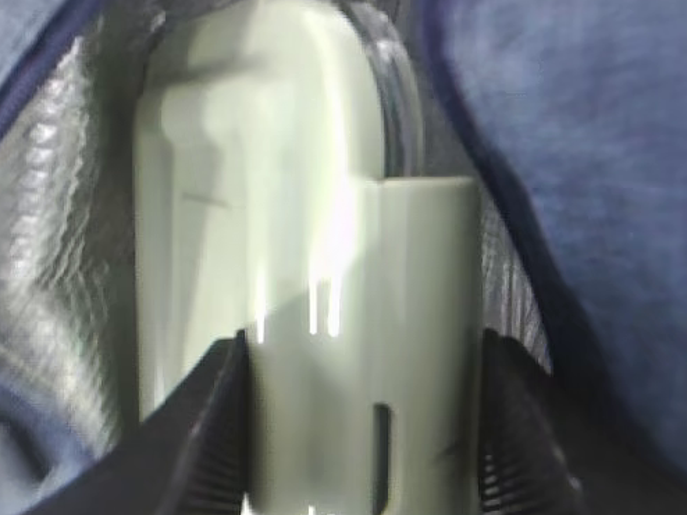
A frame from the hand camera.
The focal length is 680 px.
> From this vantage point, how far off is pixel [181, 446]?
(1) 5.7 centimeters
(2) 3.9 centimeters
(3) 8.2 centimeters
(3) 8.2 centimeters
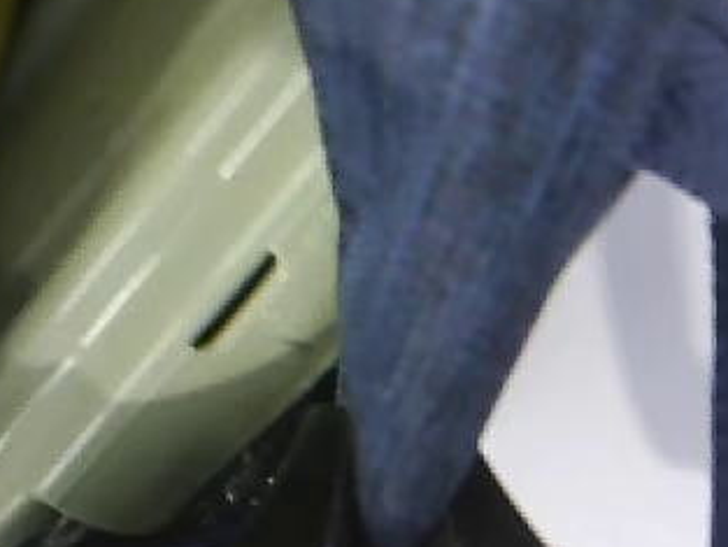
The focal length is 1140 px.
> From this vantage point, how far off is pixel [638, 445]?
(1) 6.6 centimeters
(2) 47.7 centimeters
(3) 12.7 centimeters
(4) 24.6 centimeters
(4) 24.6 centimeters
